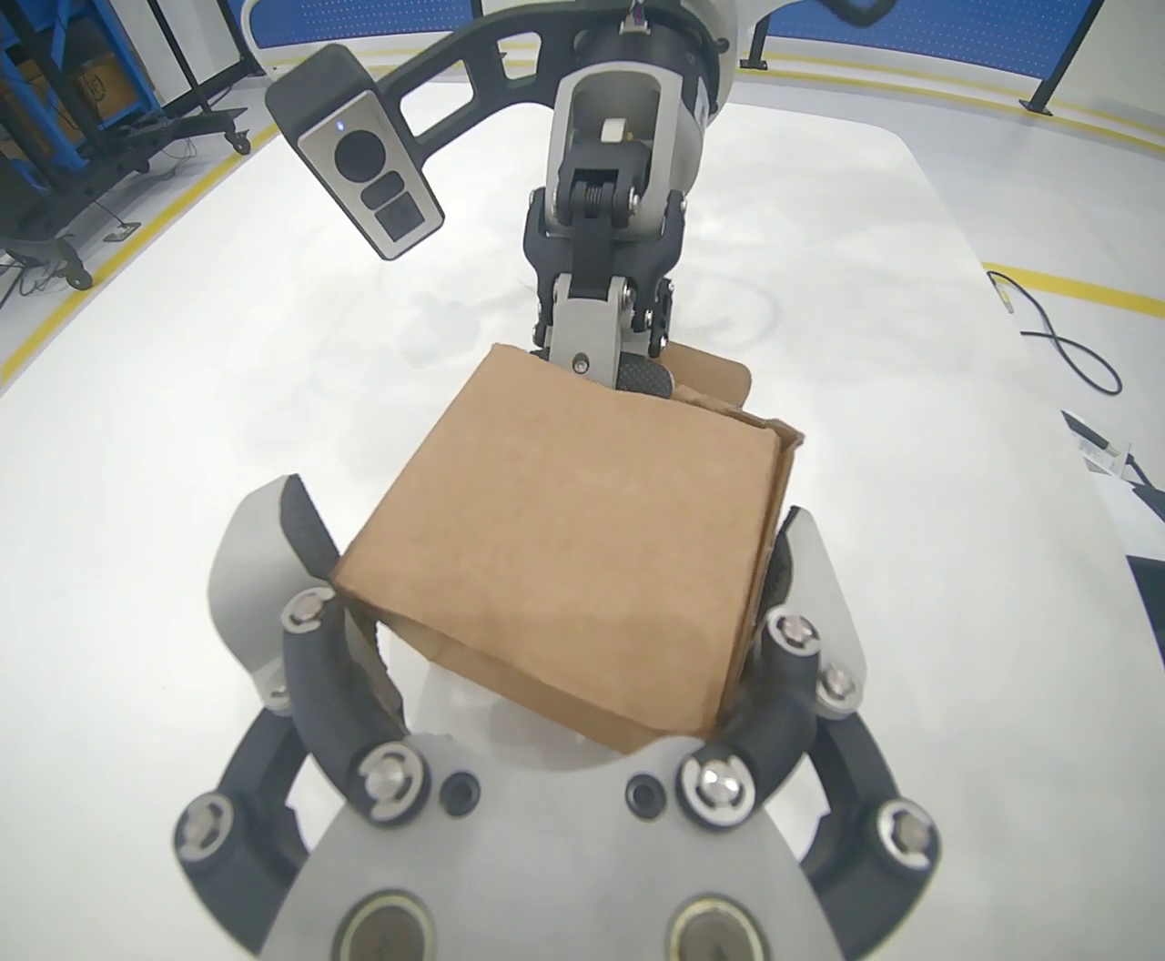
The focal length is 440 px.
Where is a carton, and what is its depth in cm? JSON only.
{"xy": [584, 535], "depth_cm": 9.3}
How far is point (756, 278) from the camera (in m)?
0.27
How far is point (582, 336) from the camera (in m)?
0.13
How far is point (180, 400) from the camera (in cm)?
22.0
